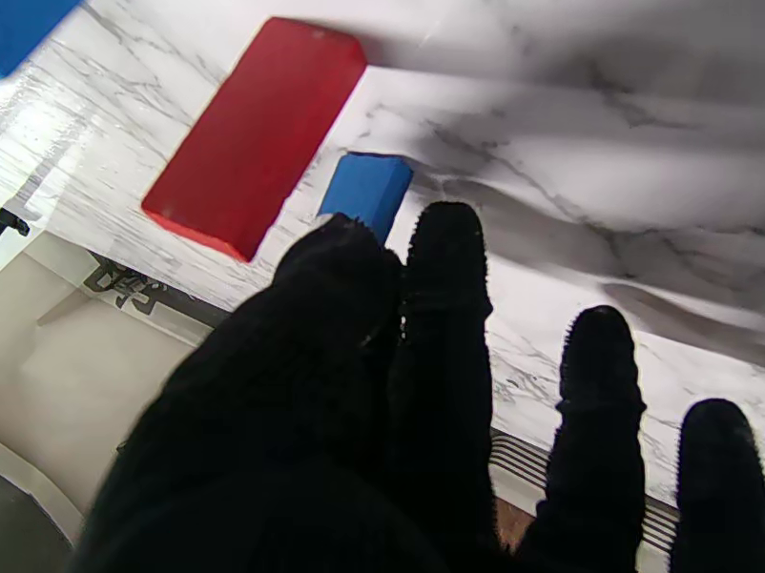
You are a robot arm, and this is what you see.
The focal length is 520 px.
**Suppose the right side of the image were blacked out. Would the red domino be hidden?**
No.

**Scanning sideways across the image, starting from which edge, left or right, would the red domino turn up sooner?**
Left.

